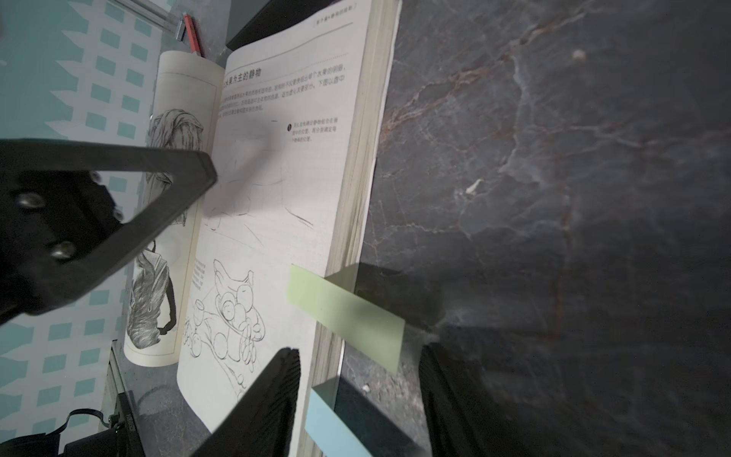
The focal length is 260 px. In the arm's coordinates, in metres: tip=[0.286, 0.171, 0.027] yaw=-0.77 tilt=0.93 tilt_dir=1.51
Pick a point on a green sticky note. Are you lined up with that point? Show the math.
Green sticky note: at (348, 317)
Spot straight below the gripper: (374, 362)
Offset right in the picture ≈ -0.015 m
Offset up in the picture ≈ 0.014 m
Picture right, in the arm's axes = (cos(yaw), sin(yaw)) = (cos(-0.77), sin(-0.77)) = (0.718, -0.696)
Picture up, in the arm's axes = (-sin(yaw), cos(yaw)) = (0.696, 0.718)
Move = offset right × picture right + offset up × picture up = -0.015 × (0.718, -0.696) + 0.014 × (0.696, 0.718) = (-0.001, 0.020) m
Goal = tip + move = (0.286, 0.171) + (-0.001, 0.020) = (0.285, 0.191) m
Distance to move = √((-0.001)² + 0.020²) = 0.02002 m
Lined up (within 0.02 m)? 0.02002 ≥ 0.02, so no
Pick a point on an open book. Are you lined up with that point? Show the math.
Open book: at (276, 158)
Spot straight below the gripper: (374, 362)
Offset right in the picture ≈ -0.078 m
Offset up in the picture ≈ 0.101 m
Picture right, in the arm's axes = (cos(yaw), sin(yaw)) = (cos(-0.77), sin(-0.77)) = (0.718, -0.696)
Picture up, in the arm's axes = (-sin(yaw), cos(yaw)) = (0.696, 0.718)
Move = offset right × picture right + offset up × picture up = -0.078 × (0.718, -0.696) + 0.101 × (0.696, 0.718) = (0.014, 0.127) m
Goal = tip + move = (0.286, 0.171) + (0.014, 0.127) = (0.300, 0.298) m
Distance to move = √(0.014² + 0.127²) = 0.128 m
Lined up (within 0.02 m)? 0.128 ≥ 0.02, so no
